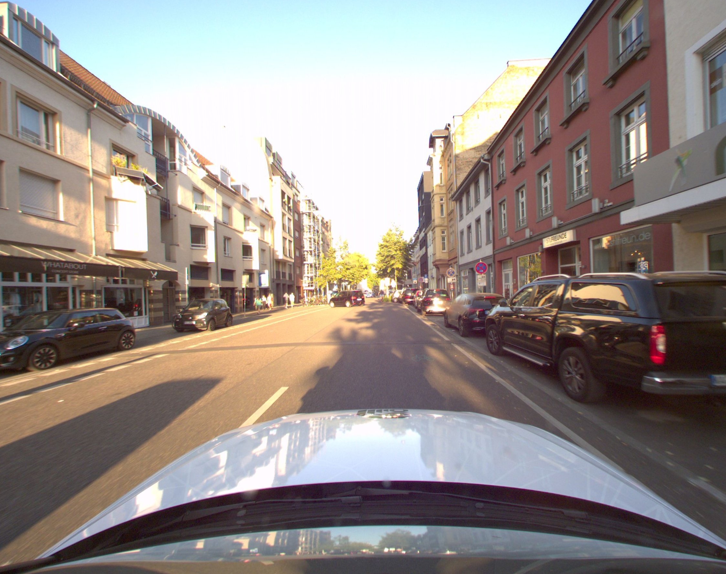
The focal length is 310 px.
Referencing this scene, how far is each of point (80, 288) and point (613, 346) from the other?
18713 millimetres

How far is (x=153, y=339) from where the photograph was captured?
514 inches

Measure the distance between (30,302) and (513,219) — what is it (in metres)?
21.4

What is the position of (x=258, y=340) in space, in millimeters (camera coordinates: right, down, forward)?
(-3500, 1784, 10684)

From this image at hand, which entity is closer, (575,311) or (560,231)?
(575,311)

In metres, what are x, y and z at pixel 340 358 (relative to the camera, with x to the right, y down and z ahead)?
(-0.49, 1.61, 7.16)

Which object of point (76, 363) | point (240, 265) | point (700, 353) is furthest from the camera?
point (240, 265)

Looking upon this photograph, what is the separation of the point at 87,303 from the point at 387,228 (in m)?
34.1

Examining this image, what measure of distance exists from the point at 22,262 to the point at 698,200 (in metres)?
17.9

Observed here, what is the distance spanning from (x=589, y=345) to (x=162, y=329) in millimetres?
18580

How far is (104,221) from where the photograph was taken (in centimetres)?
1560

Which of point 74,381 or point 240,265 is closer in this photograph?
point 74,381

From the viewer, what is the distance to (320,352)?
788 cm

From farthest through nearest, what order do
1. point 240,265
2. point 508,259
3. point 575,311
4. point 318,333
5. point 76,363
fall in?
point 240,265 → point 508,259 → point 318,333 → point 76,363 → point 575,311

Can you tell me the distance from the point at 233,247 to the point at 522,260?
23215mm

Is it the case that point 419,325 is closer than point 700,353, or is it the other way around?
point 700,353

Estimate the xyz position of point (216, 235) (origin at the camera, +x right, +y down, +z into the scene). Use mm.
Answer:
(-11493, -4020, 25464)

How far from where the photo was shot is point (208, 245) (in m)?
23.0

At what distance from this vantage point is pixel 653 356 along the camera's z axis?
2.96 meters

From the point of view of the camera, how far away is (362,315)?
19.3 metres

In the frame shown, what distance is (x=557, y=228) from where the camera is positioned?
1181cm

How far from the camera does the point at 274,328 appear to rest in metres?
14.4

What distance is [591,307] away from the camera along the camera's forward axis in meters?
4.05
